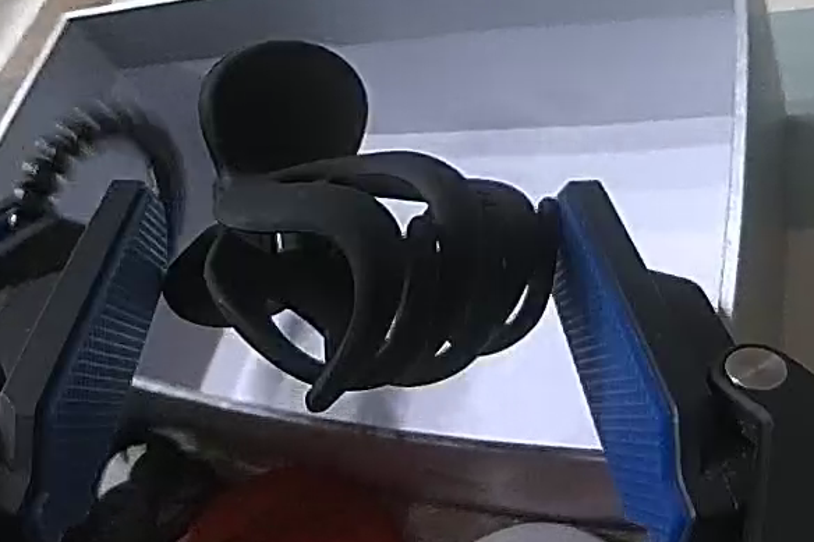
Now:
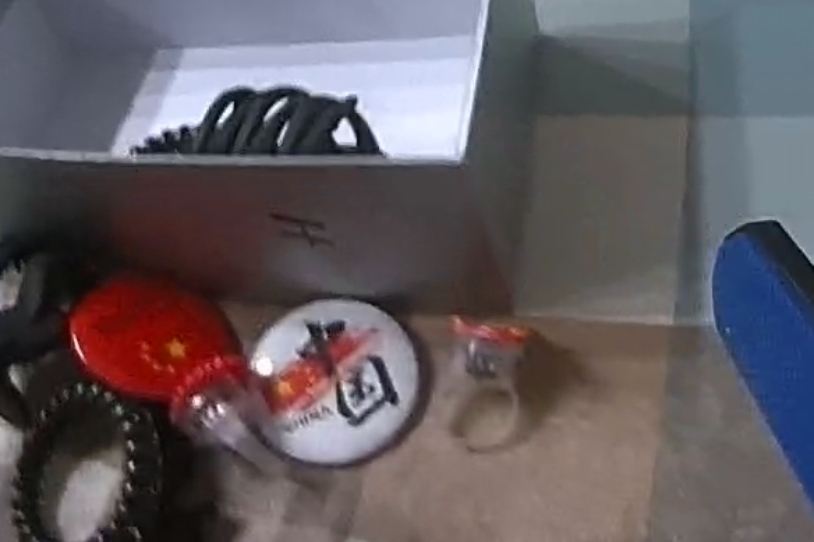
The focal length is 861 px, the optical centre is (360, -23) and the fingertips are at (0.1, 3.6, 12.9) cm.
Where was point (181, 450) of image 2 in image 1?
out of view
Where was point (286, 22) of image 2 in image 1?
[461, 110]
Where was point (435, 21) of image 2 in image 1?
[647, 102]
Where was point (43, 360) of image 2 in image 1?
out of view
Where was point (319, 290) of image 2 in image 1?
[519, 510]
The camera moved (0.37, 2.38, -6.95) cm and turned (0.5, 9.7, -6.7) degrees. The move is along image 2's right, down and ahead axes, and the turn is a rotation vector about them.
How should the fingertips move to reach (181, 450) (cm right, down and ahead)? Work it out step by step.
In image 1: out of view, so can't triangulate
Depth by eye ≈ 18.3 cm
Right of the camera ≈ -4.3 cm
Down from the camera ≈ 11.5 cm
Offset = (right, down, depth) - fingertips = (-4.3, 11.5, 18.3) - (0.1, 3.6, 12.9) = (-4.4, 7.9, 5.4) cm
Is that point where the fingertips would close? no
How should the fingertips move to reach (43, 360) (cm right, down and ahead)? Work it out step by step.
In image 1: out of view, so can't triangulate
Depth by eye ≈ 20.5 cm
Right of the camera ≈ -8.6 cm
Down from the camera ≈ 10.4 cm
Offset = (right, down, depth) - fingertips = (-8.6, 10.4, 20.5) - (0.1, 3.6, 12.9) = (-8.7, 6.8, 7.6) cm
Is that point where the fingertips would close? no
